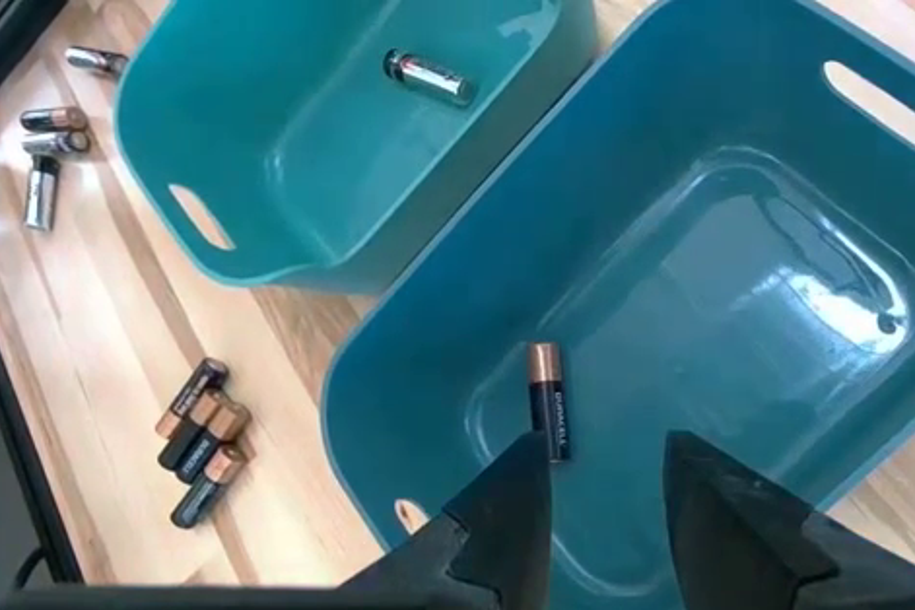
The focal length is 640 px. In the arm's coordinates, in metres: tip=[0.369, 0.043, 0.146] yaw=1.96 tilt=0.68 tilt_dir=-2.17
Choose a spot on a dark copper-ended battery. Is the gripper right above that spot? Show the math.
Dark copper-ended battery: at (544, 399)
Where the gripper would land: (725, 474)
Offset right in the picture ≈ -0.068 m
Offset up in the picture ≈ 0.030 m
Picture right, in the arm's axes = (cos(yaw), sin(yaw)) = (cos(1.96), sin(1.96)) = (-0.379, 0.925)
Picture up, in the arm's axes = (-sin(yaw), cos(yaw)) = (-0.925, -0.379)
Move = offset right · picture right + offset up · picture up = -0.068 · (-0.379, 0.925) + 0.030 · (-0.925, -0.379) = (-0.002, -0.074) m
New position = tip + move = (0.369, 0.043) + (-0.002, -0.074) = (0.367, -0.031) m
Distance to move = √((-0.002)² + (-0.074)²) = 0.074 m
Lined up (within 0.02 m)? 0.074 ≥ 0.02, so no
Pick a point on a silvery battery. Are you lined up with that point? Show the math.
Silvery battery: at (428, 74)
Where the gripper would land: (725, 474)
Offset right in the picture ≈ -0.126 m
Offset up in the picture ≈ 0.190 m
Picture right, in the arm's axes = (cos(yaw), sin(yaw)) = (cos(1.96), sin(1.96)) = (-0.379, 0.925)
Picture up, in the arm's axes = (-sin(yaw), cos(yaw)) = (-0.925, -0.379)
Move = offset right · picture right + offset up · picture up = -0.126 · (-0.379, 0.925) + 0.190 · (-0.925, -0.379) = (-0.128, -0.189) m
New position = tip + move = (0.369, 0.043) + (-0.128, -0.189) = (0.241, -0.146) m
Distance to move = √((-0.128)² + (-0.189)²) = 0.228 m
Lined up (within 0.02 m)? 0.228 ≥ 0.02, so no
